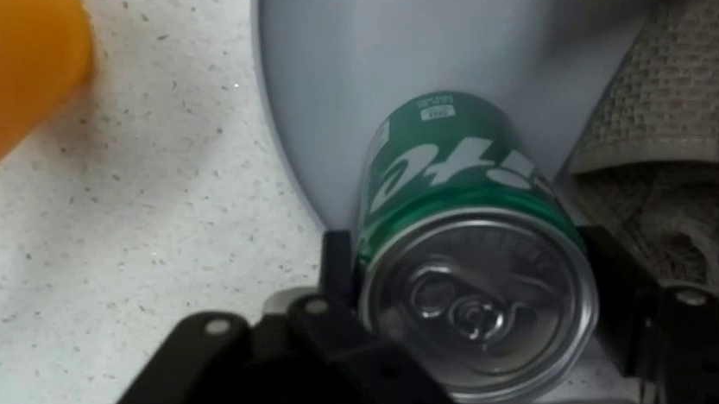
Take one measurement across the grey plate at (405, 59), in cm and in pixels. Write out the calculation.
True size ~ 12.7 cm
Edge pixels: (257, 59), (620, 59)
Size in pixels = 620 - 257 = 363 px
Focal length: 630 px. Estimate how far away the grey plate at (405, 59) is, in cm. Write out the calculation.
Distance from the camera = focal length * true size / size in pixels = 630 * 12.7 / 363 = 22.0 cm
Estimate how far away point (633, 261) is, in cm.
14.6
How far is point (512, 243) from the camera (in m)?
0.147
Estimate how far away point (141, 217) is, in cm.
25.1
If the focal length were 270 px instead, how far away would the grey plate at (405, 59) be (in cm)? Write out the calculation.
Distance from the camera = focal length * true size / size in pixels = 270 * 12.7 / 363 = 9.4 cm
